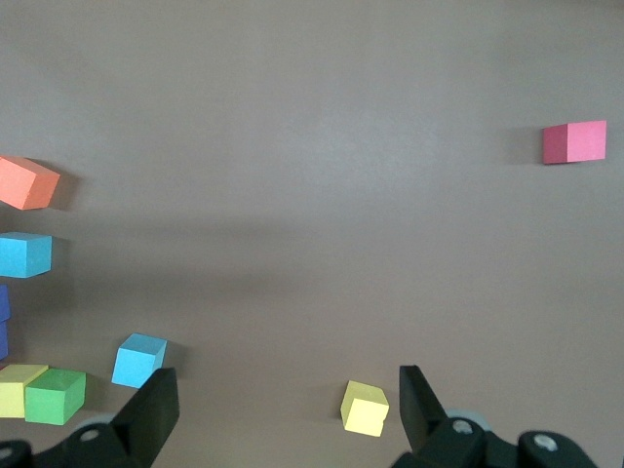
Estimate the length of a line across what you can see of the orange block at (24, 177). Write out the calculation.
Physical span ≈ 7.3 cm
Edges: (14, 205), (31, 161)
Span in the image = √((31 − 14)² + (205 − 161)²) = 47 px
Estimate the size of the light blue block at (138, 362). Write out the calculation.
Physical span ≈ 8.2 cm
Edges: (133, 387), (144, 336)
Span in the image = √((144 − 133)² + (387 − 336)²) = 52 px
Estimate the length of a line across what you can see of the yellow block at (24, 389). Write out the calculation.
Physical span ≈ 8.3 cm
Edges: (24, 365), (24, 416)
Span in the image = 416 − 365 = 51 px
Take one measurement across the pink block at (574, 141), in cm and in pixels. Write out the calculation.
Physical span ≈ 6.0 cm
Edges: (573, 122), (576, 161)
Span in the image = √((576 − 573)² + (161 − 122)²) = 39 px
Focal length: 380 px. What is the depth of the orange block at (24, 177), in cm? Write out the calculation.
Distance from the camera = focal length × physical span / span in the image = 380 × 7.3 / 47 = 59.0 cm
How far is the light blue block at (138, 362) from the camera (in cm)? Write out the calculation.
Distance from the camera = focal length × physical span / span in the image = 380 × 8.2 / 52 = 59.9 cm
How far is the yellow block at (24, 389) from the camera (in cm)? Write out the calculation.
Distance from the camera = focal length × physical span / span in the image = 380 × 8.3 / 51 = 61.8 cm
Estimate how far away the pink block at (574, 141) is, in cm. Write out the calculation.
Distance from the camera = focal length × physical span / span in the image = 380 × 6.0 / 39 = 58.5 cm
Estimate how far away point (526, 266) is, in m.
0.663
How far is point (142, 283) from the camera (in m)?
0.637
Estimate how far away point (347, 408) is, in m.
0.645
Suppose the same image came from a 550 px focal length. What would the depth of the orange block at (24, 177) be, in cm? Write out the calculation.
Distance from the camera = focal length × physical span / span in the image = 550 × 7.3 / 47 = 85.4 cm
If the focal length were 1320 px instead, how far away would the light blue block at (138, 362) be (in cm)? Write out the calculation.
Distance from the camera = focal length × physical span / span in the image = 1320 × 8.2 / 52 = 208.2 cm
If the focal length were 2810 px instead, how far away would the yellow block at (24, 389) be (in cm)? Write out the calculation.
Distance from the camera = focal length × physical span / span in the image = 2810 × 8.3 / 51 = 457.3 cm
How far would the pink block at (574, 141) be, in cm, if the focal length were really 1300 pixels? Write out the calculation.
Distance from the camera = focal length × physical span / span in the image = 1300 × 6.0 / 39 = 200.0 cm
